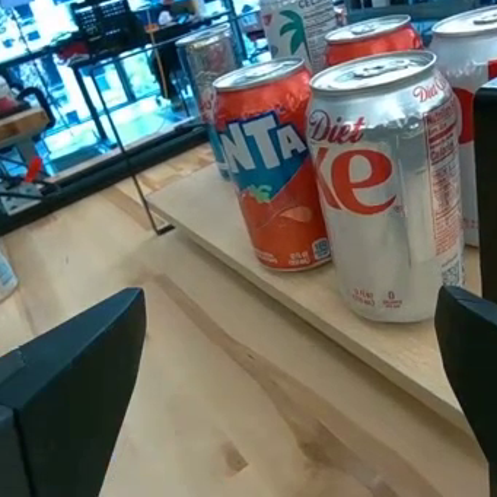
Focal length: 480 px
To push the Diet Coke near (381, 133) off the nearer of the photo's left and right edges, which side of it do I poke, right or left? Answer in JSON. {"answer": "left"}
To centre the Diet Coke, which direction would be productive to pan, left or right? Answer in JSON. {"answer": "right"}
